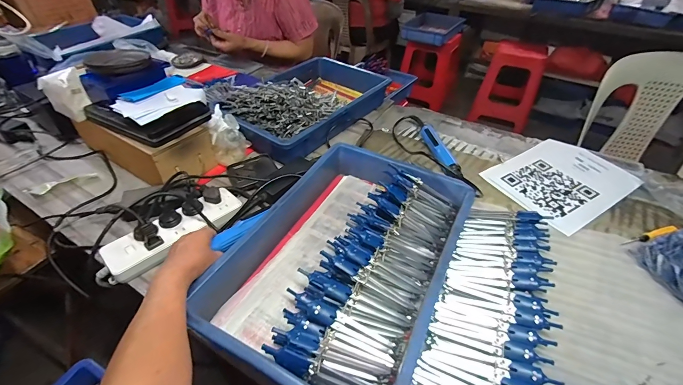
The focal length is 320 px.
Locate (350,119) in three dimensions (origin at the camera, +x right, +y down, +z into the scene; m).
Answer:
(0.025, -0.197, 0.854)

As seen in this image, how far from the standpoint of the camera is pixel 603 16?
198.4 centimetres

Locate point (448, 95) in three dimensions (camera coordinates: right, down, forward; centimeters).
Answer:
(82.1, -74.3, 243.9)

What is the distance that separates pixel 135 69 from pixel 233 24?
2.219 ft

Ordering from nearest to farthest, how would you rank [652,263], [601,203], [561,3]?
[652,263]
[601,203]
[561,3]

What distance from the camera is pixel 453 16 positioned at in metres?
2.430

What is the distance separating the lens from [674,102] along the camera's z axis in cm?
101.7

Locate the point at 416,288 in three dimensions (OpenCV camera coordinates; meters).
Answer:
(0.112, 0.143, 0.474)

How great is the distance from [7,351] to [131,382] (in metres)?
1.414

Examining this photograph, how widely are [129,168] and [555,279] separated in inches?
34.54

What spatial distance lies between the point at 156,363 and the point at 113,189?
56.5 cm

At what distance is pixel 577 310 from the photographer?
1.570ft

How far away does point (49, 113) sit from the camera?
798 millimetres

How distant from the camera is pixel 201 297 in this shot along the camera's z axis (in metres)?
0.444

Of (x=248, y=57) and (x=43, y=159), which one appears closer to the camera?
(x=43, y=159)

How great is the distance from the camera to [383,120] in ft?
3.016

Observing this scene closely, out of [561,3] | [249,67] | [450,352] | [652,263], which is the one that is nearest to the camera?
[450,352]

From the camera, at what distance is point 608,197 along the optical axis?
2.208 ft

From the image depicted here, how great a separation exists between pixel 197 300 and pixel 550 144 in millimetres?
860

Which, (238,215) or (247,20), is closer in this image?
(238,215)

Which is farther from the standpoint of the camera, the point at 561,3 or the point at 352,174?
the point at 561,3

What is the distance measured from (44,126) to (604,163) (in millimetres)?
1457

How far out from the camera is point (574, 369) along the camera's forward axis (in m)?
0.416
